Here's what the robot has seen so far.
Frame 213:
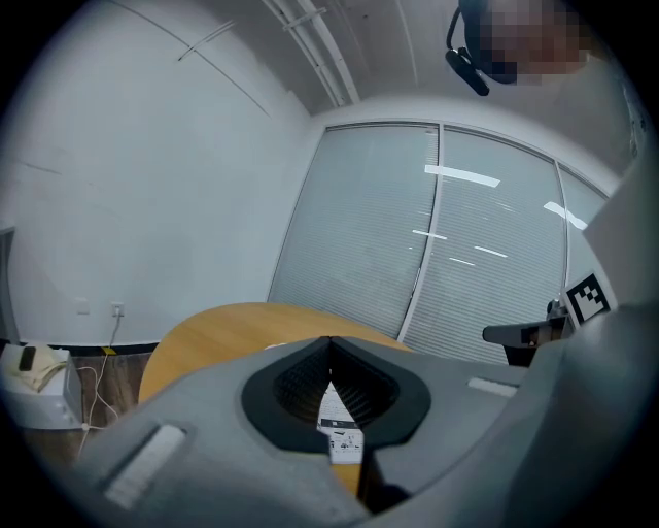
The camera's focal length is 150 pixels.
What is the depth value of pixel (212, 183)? approximately 887 millimetres
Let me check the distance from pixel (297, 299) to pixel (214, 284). approximately 680 millimetres
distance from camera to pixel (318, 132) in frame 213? approximately 1379 millimetres
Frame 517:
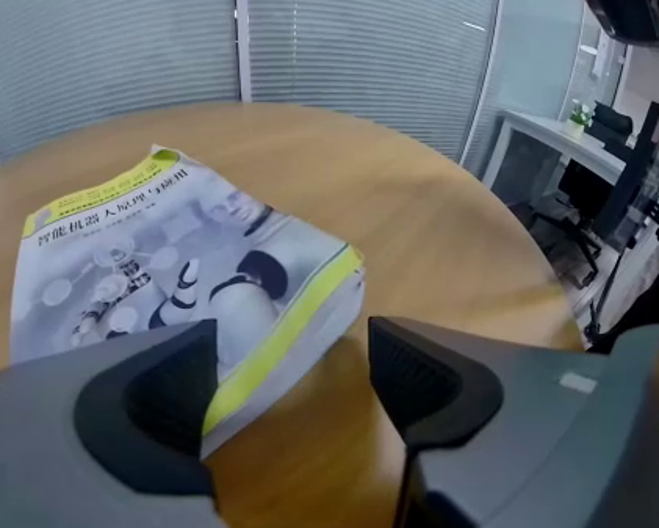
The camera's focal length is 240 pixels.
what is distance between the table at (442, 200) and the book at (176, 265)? approximately 261 millimetres
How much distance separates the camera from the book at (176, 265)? approximately 135 millimetres
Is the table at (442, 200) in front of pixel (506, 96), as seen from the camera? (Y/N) Y
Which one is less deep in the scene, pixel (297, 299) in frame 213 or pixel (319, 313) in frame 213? pixel (319, 313) in frame 213
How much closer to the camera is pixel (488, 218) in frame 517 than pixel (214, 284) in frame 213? 827 millimetres
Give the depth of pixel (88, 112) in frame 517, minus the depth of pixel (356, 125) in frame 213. -787 millimetres
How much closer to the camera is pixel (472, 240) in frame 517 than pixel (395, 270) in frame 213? 717 millimetres
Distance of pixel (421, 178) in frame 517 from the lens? approximately 283 millimetres
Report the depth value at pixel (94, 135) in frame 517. approximately 291 millimetres
